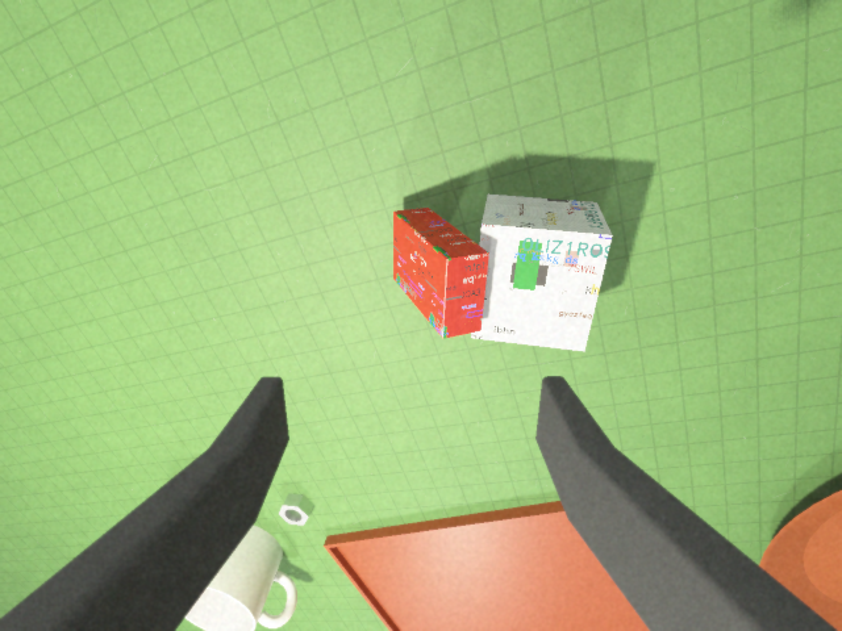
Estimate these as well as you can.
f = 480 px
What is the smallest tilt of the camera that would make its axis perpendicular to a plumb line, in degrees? 59
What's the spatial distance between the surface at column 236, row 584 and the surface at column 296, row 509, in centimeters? 8.6
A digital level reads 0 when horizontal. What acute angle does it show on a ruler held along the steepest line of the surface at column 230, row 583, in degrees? 88
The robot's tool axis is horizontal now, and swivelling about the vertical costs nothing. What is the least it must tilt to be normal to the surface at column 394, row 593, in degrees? 90
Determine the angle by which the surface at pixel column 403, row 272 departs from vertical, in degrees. 33
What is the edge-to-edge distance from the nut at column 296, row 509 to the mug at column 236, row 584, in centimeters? 5.1
